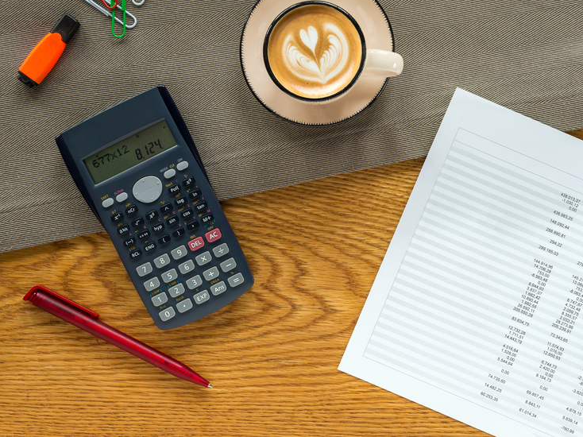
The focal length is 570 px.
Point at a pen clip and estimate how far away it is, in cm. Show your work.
Pixel: (57, 295)
Endpoints: (26, 291), (98, 315)
Size in the image = sqrt((98 - 26)^2 + (315 - 291)^2) = 76 px
Actual size: about 5.2 cm
Depth = focal length * actual size / size in the image = 570 * 5.2 / 76 = 39.0 cm
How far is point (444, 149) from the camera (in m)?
0.406
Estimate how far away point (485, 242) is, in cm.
41.1
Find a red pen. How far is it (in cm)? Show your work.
Pixel: (108, 332)
Endpoints: (28, 291), (211, 386)
Size in the image = sqrt((211 - 28)^2 + (386 - 291)^2) = 206 px
Actual size: about 14.5 cm
Depth = focal length * actual size / size in the image = 570 * 14.5 / 206 = 40.1 cm
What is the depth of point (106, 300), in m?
0.409
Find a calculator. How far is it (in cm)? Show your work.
Pixel: (156, 207)
Endpoints: (106, 110), (211, 312)
Size in the image = sqrt((211 - 106)^2 + (312 - 110)^2) = 228 px
Actual size: about 15.6 cm
Depth = focal length * actual size / size in the image = 570 * 15.6 / 228 = 39.0 cm
